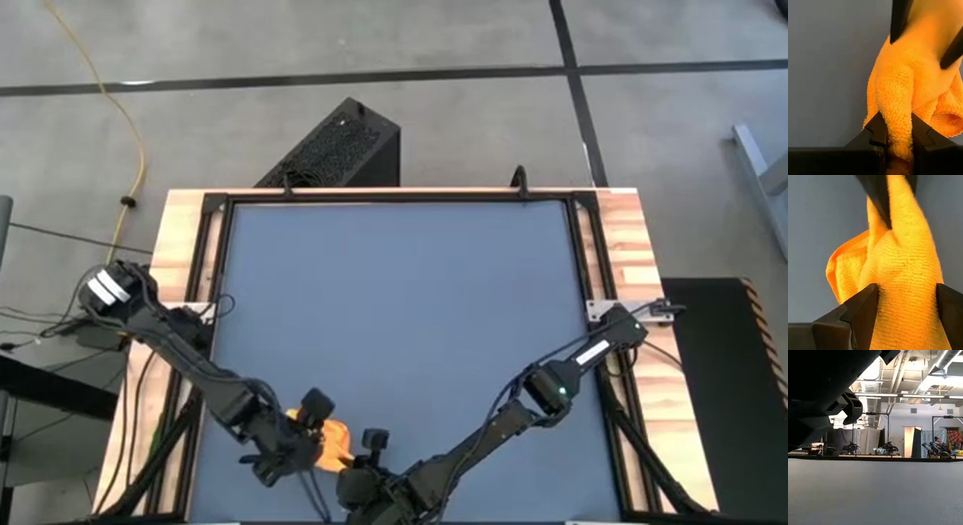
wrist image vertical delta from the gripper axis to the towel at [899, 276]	0.4 in up.
